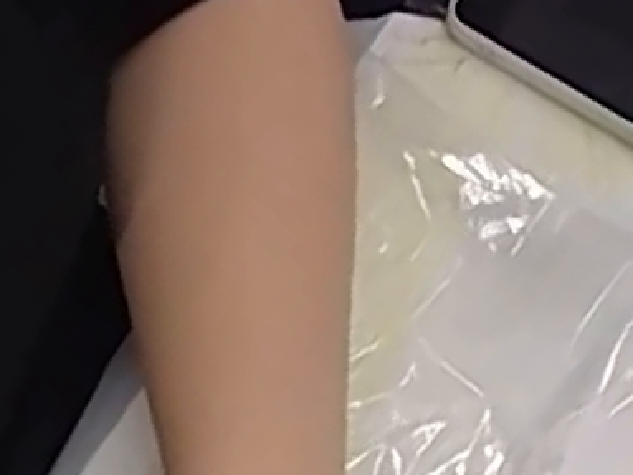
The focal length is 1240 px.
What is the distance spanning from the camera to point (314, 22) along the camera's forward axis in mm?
396

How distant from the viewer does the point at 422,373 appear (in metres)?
0.416

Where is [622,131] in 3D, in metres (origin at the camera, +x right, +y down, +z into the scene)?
(0.112, -0.039, 0.457)

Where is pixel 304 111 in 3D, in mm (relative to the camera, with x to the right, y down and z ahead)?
(-4, -39, 385)

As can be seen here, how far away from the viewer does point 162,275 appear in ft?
1.166

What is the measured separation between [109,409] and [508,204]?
6.04 inches

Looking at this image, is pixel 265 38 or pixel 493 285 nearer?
pixel 265 38

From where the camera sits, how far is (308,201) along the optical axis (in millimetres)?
374

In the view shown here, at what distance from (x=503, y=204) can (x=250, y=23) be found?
0.115 meters

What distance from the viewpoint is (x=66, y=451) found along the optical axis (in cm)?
40.5

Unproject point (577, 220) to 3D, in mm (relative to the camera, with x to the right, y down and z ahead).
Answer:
(89, -6, 425)

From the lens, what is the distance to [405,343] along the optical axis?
16.52 inches

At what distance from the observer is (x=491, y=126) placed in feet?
1.504

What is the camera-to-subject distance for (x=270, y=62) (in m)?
0.379

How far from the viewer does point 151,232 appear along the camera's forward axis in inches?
14.17

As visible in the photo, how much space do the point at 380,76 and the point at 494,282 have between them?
0.291 ft

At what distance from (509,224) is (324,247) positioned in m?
0.087

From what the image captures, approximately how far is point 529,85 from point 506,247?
0.236 feet

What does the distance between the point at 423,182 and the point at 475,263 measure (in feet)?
0.111
